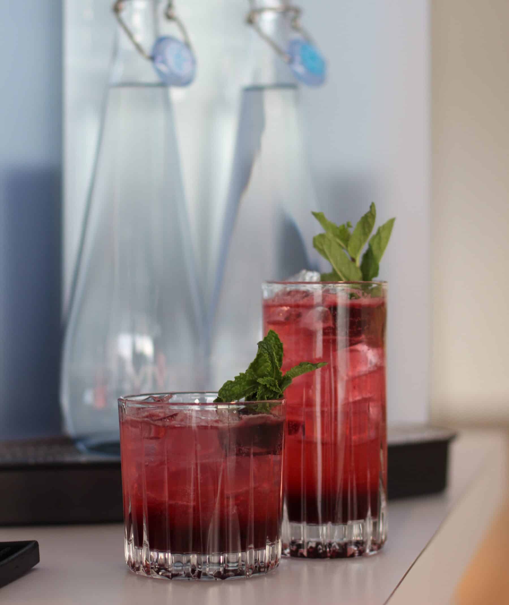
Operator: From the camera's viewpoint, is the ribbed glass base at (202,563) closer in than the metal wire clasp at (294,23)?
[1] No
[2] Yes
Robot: [2]
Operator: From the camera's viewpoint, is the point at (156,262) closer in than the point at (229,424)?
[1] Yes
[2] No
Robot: [2]
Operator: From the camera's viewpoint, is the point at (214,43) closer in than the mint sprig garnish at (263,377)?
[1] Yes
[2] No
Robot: [2]
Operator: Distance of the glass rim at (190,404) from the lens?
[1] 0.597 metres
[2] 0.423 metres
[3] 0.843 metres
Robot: [1]
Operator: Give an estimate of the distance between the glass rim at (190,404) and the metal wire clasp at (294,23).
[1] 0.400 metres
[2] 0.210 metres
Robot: [1]
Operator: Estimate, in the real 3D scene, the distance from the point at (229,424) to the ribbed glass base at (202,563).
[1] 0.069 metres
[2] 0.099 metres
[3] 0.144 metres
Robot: [1]
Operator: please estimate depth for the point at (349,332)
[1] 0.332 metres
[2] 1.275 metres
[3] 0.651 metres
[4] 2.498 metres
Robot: [3]
